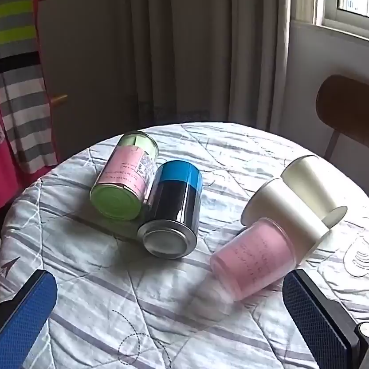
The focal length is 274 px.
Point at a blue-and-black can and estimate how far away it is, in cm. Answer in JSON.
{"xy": [174, 212], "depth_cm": 28.0}
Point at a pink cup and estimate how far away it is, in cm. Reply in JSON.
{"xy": [251, 263], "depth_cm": 23.2}
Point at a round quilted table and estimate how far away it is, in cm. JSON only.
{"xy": [156, 345], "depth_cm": 22.4}
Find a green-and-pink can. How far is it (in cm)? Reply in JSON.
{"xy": [125, 178], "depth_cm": 32.5}
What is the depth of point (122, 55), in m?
1.274
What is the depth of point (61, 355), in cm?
21.0
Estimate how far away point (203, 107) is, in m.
1.116
